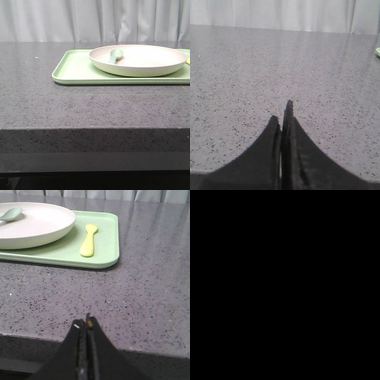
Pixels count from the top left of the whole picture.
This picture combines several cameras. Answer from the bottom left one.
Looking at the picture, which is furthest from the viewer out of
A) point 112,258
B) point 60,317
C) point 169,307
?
point 112,258

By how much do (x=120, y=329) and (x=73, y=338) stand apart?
0.11 m

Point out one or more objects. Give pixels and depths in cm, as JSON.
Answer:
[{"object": "cream-white plate", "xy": [15, 224], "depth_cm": 40.9}, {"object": "pale-yellow fork", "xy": [89, 240], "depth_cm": 35.7}, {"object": "light-green tray", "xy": [106, 241], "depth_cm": 36.7}]

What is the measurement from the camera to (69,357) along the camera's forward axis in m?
0.07

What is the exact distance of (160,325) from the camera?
7.97 inches

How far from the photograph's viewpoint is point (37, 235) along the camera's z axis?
0.29 meters

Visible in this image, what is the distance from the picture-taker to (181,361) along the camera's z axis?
0.18m

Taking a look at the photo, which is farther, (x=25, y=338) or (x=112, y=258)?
(x=112, y=258)

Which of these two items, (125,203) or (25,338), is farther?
(125,203)

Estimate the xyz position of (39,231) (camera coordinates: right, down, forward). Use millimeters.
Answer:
(-112, -108, 389)

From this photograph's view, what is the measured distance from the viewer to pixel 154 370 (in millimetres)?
184

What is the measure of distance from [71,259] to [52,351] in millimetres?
157

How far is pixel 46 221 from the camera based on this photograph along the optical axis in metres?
0.44

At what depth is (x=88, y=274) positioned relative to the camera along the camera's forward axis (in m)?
0.27

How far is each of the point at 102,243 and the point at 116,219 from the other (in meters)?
0.13

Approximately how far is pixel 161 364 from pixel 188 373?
0.087 feet

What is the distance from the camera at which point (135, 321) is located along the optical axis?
203 mm

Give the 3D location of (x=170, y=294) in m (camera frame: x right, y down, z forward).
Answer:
(0.092, 0.011, 0.247)
